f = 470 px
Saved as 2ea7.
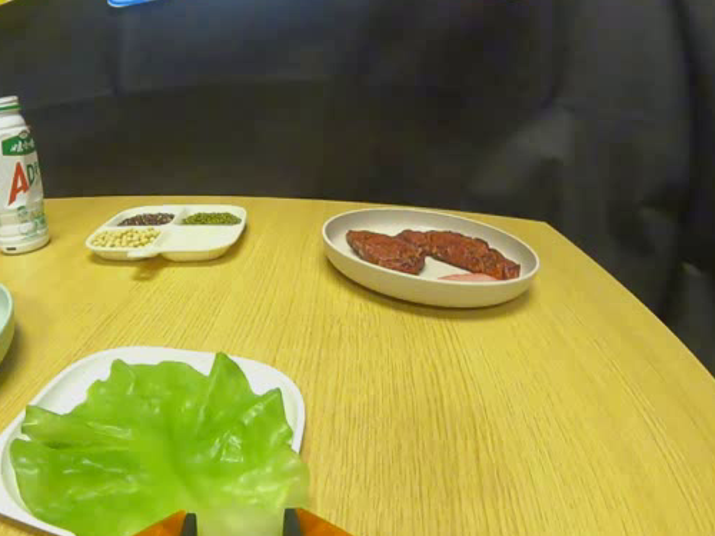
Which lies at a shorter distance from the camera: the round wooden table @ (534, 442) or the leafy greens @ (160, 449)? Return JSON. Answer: {"estimate": "leafy greens"}
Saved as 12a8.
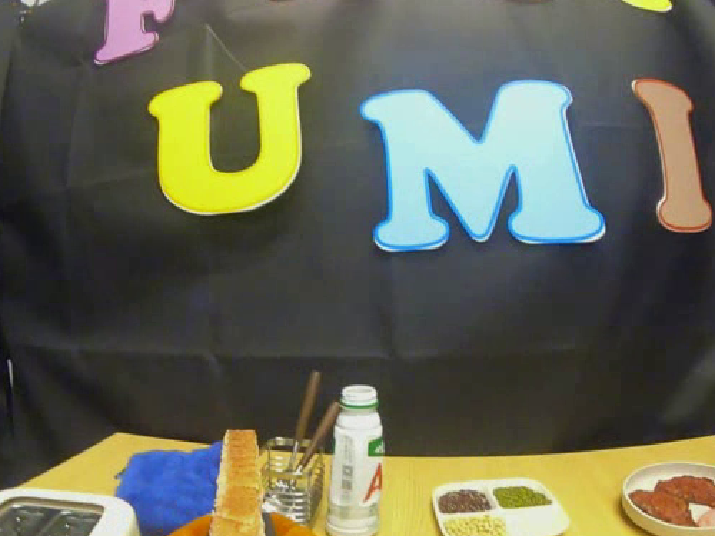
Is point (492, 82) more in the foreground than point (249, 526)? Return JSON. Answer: {"estimate": false}
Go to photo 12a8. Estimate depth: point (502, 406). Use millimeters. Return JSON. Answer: {"estimate_mm": 686}
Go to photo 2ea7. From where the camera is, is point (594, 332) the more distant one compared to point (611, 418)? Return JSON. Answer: {"estimate": true}
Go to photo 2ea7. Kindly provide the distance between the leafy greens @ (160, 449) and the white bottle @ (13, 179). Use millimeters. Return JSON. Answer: {"estimate_mm": 436}
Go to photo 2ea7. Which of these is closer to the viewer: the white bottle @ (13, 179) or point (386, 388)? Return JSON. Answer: {"estimate": "point (386, 388)"}
